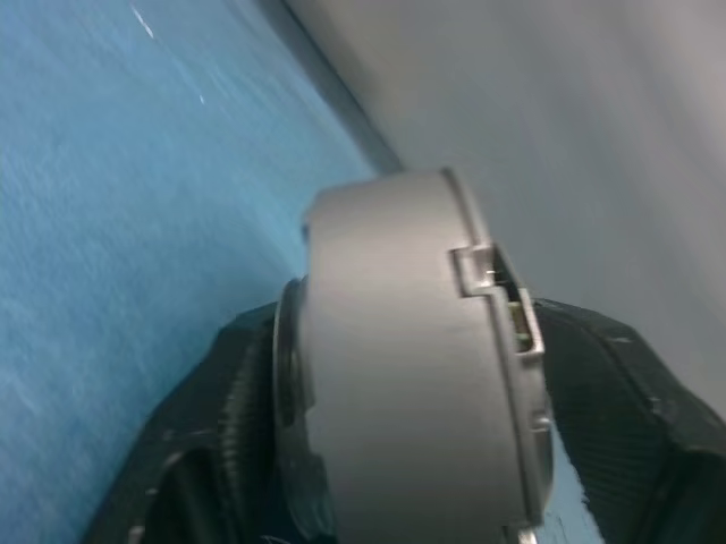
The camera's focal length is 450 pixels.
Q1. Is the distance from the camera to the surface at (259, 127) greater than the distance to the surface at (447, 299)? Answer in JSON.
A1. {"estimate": true}

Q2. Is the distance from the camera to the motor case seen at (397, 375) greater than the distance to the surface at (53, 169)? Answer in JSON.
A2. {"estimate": false}

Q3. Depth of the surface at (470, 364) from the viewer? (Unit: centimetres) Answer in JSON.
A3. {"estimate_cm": 6.7}

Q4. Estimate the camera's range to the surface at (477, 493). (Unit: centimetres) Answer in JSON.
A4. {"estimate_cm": 6.6}

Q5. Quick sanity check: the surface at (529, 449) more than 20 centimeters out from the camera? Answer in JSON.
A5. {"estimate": false}

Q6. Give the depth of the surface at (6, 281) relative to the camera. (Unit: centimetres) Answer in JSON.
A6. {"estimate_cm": 8.1}

